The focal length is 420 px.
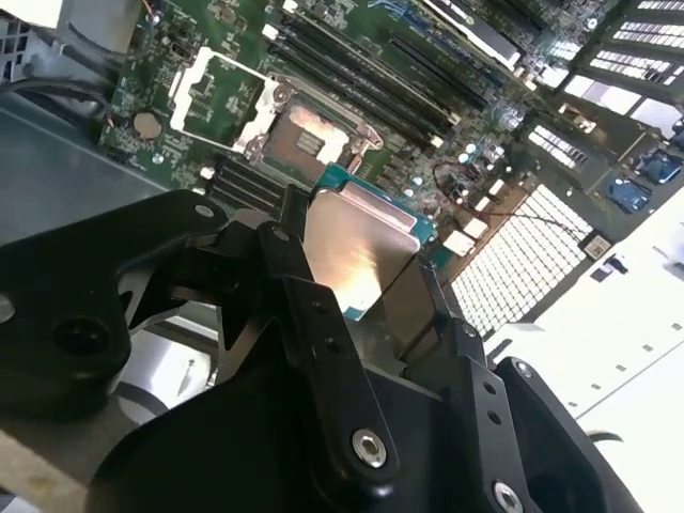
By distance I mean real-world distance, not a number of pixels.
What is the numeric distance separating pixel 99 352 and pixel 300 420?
3.2 centimetres

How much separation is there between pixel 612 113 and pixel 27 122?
1.354 ft

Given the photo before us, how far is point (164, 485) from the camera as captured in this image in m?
0.054

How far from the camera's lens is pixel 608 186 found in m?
0.246

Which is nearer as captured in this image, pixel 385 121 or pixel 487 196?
pixel 385 121

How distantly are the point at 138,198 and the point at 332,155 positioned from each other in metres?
0.164

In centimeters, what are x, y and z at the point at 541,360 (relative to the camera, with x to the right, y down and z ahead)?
(24.6, 12.9, 51.7)

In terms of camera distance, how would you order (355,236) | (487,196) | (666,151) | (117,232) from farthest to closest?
(487,196) → (666,151) → (355,236) → (117,232)

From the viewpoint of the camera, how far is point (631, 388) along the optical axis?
55.4 centimetres

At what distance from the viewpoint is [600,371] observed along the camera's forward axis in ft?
1.750

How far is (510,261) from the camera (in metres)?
0.313

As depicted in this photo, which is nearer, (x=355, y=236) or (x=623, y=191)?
(x=355, y=236)

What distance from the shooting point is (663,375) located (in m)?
0.543

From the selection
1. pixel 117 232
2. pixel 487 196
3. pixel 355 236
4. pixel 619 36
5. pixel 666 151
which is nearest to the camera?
pixel 117 232

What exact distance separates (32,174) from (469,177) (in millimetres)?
358

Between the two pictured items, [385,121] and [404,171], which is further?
[404,171]

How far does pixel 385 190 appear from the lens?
361 mm

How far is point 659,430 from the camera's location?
23.88 inches

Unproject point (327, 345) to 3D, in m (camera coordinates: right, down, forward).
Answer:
(-0.003, 0.017, 0.079)

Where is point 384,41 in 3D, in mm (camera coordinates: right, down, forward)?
(31, -154, 302)

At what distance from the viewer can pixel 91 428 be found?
0.058 metres

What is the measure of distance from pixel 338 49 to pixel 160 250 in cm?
26.4

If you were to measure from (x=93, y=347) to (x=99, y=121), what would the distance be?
0.341 m
